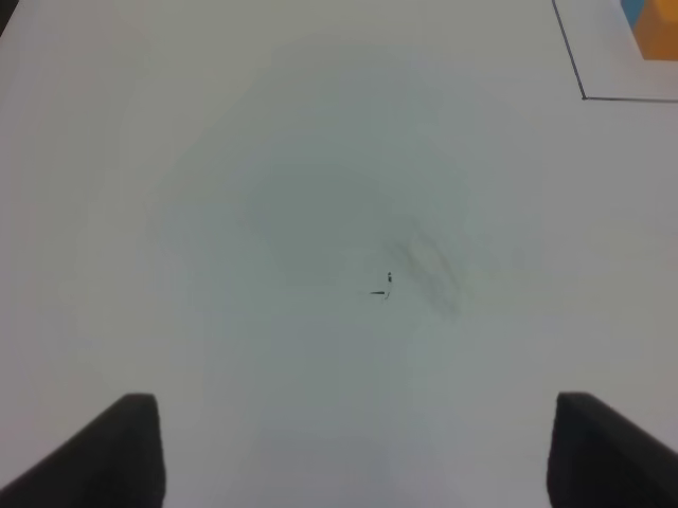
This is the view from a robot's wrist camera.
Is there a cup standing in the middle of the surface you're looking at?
No, there's no cup there.
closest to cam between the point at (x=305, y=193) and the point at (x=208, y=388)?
The point at (x=208, y=388)
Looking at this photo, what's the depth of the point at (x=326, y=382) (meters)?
0.369 m
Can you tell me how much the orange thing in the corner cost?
I can't tell its price by looking.
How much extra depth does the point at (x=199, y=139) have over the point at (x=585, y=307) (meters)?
0.071 m
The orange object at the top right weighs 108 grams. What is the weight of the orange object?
108 grams.
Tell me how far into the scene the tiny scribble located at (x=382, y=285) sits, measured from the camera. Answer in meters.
0.406 m
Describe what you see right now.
I see a mostly bare, pale surface with small dark marks and a grey smudge near the middle, an orange and blue item at the top right beside thin black lines, and two dark gripper fingertips at the bottom.
